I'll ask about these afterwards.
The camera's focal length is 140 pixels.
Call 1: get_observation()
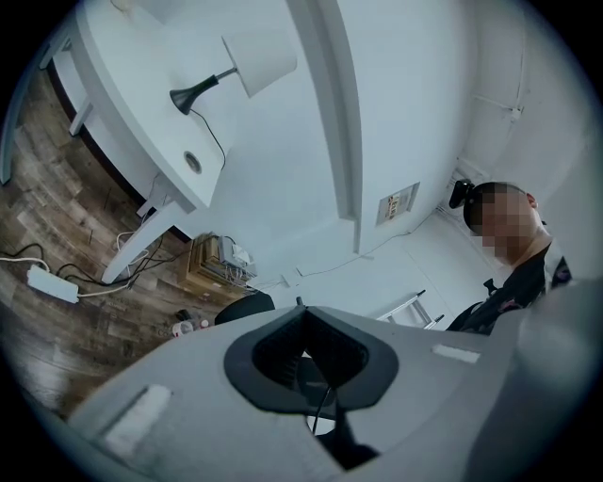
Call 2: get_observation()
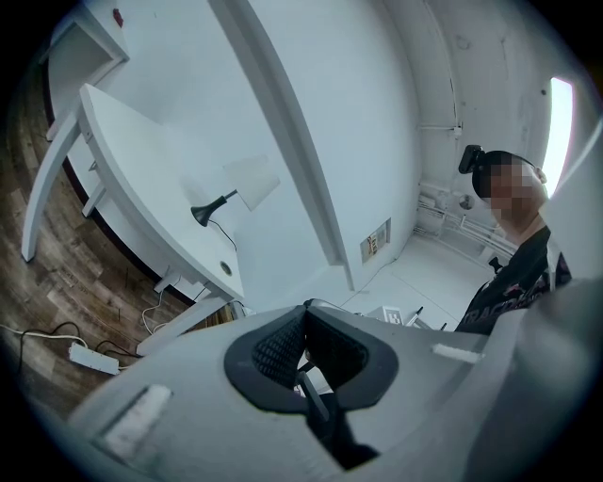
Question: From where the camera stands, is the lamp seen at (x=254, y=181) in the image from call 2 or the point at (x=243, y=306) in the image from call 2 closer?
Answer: The lamp seen at (x=254, y=181) in the image from call 2 is in front.

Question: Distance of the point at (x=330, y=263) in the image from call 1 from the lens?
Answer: 178.9 centimeters from the camera.

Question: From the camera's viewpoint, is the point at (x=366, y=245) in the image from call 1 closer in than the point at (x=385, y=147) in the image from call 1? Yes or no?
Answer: no

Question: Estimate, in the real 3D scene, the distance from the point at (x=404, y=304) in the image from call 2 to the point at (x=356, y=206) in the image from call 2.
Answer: Somewhere around 151.3 centimeters.

